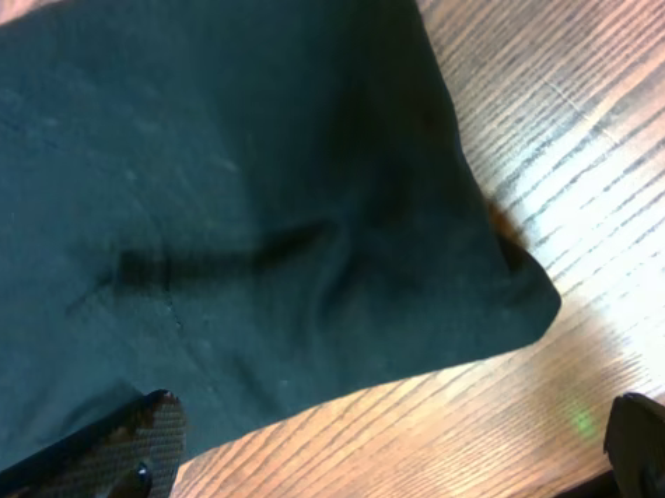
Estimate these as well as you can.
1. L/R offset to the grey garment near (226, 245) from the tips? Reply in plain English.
Should be 7.2 centimeters to the left.
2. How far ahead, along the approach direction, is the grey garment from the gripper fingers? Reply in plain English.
Around 10.2 centimeters forward.
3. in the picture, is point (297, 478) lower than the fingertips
Yes.
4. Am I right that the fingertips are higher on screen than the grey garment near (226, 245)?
No.
